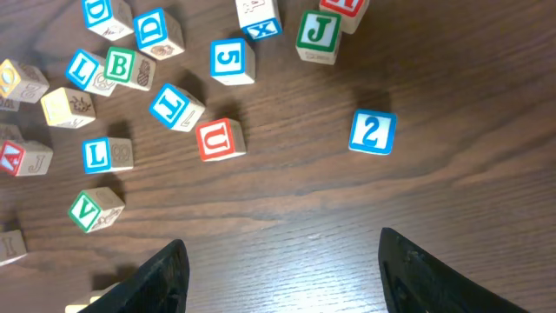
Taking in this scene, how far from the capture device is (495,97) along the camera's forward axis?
0.708 ft

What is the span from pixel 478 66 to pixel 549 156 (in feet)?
0.275

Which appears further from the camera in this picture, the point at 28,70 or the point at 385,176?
the point at 28,70

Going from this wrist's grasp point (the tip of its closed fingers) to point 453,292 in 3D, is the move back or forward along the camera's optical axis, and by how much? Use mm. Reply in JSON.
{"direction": "back", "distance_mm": 37}

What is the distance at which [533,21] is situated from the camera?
0.212m

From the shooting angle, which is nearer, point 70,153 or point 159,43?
point 159,43

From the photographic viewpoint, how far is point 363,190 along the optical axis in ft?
0.775

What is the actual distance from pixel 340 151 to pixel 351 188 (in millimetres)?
32

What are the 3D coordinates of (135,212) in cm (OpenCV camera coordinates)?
(-14.1, 5.8, 28.4)

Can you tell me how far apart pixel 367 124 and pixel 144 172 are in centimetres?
21.6

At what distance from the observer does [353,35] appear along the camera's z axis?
24.0cm

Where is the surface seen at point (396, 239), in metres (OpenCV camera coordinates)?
(0.036, 0.025, 0.083)

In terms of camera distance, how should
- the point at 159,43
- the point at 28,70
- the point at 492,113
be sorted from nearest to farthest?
1. the point at 492,113
2. the point at 159,43
3. the point at 28,70

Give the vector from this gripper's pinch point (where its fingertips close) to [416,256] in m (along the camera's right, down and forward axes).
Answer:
(0.037, -0.008, -0.022)

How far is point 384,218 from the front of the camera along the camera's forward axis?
9.13 inches

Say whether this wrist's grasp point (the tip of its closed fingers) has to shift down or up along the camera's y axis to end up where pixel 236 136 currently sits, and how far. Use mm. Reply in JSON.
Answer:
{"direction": "up", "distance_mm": 51}

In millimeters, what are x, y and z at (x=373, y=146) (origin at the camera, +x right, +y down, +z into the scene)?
(71, -6, 205)

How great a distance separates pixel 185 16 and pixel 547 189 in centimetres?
33.9

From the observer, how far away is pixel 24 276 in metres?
0.316

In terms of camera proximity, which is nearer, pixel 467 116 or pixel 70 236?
pixel 467 116

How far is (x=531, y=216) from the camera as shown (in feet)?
0.687

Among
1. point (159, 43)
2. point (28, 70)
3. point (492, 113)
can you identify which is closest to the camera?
point (492, 113)

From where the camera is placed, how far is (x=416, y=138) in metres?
0.228

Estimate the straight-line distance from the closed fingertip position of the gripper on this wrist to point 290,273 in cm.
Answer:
17.0

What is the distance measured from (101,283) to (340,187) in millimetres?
267

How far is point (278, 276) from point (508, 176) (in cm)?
20.2

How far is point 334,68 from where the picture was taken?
0.242 metres
